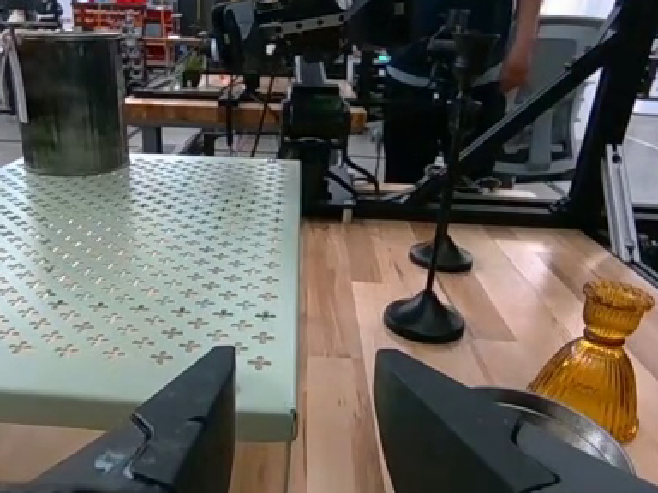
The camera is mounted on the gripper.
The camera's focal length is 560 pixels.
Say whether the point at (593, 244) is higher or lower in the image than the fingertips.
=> higher
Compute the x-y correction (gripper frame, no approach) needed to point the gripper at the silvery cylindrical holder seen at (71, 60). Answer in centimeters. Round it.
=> 13 centimeters to the left, 7 centimeters up
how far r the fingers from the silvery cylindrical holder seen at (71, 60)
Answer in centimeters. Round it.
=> 33 centimeters
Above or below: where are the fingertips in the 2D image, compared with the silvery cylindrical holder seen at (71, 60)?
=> below
